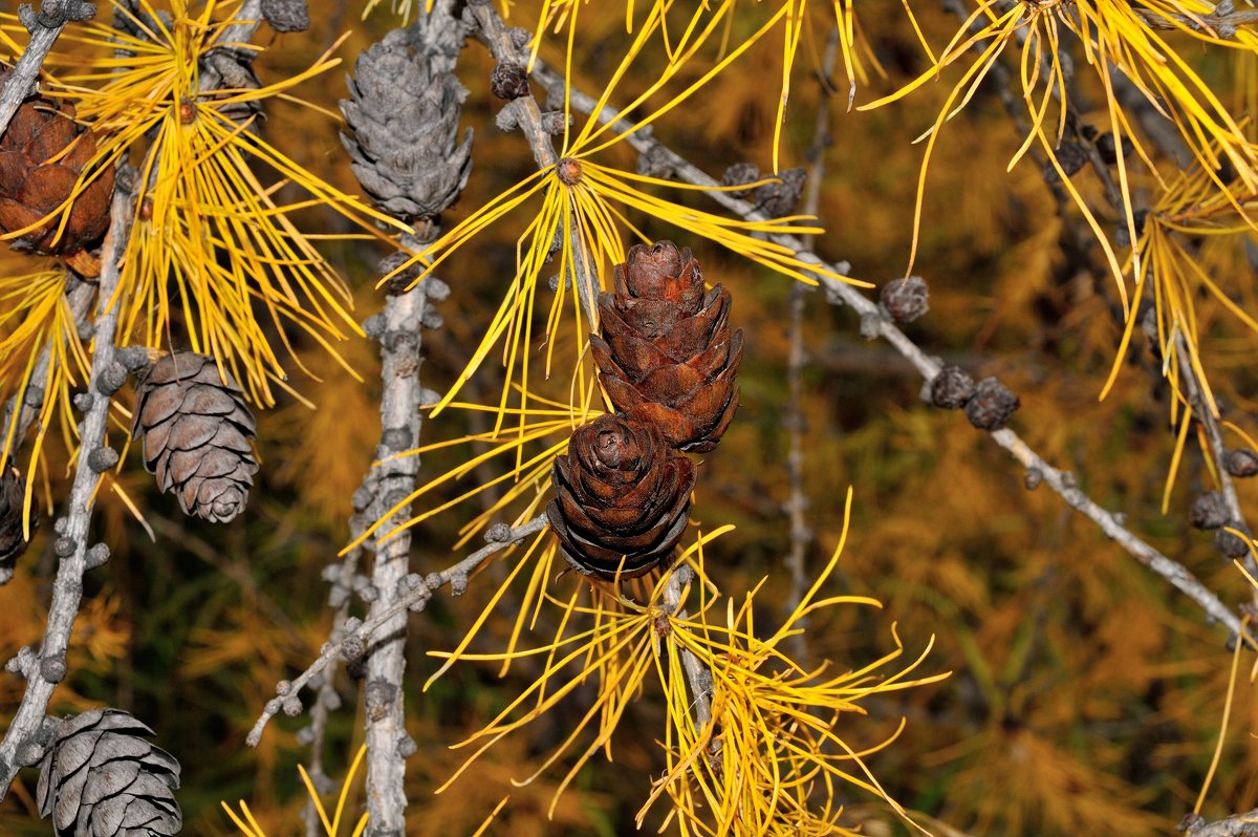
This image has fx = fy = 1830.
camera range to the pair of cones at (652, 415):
24.4 centimeters
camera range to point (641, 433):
23.9 centimeters
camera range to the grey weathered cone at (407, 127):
26.3 centimeters
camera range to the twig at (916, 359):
30.0 centimeters
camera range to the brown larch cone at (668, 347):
24.2 centimeters
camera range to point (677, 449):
24.8 centimeters
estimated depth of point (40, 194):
25.8 centimeters
